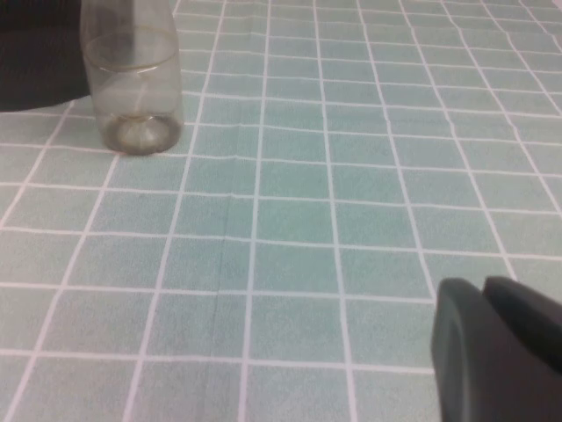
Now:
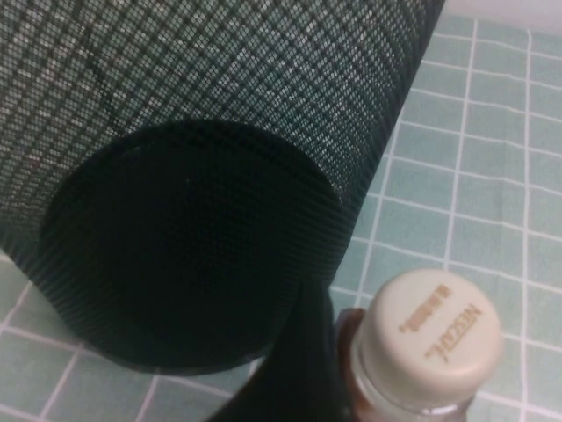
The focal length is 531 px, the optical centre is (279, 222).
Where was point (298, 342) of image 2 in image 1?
on the gripper
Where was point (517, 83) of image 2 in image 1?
out of view
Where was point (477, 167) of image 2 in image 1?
[235, 15]
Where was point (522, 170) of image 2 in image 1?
[266, 15]
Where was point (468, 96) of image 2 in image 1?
out of view
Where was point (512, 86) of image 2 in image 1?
out of view
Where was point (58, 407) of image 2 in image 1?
out of view
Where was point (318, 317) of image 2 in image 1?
on the gripper
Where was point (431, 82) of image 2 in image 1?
out of view
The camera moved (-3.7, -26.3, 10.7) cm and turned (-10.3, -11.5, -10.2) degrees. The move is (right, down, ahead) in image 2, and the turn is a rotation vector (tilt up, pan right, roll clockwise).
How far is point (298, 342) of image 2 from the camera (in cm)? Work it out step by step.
In image 1: it moves with the camera, so can't triangulate
Depth: about 8.4 cm
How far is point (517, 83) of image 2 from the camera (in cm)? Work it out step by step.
In image 1: out of view, so can't triangulate
Depth: about 45.0 cm
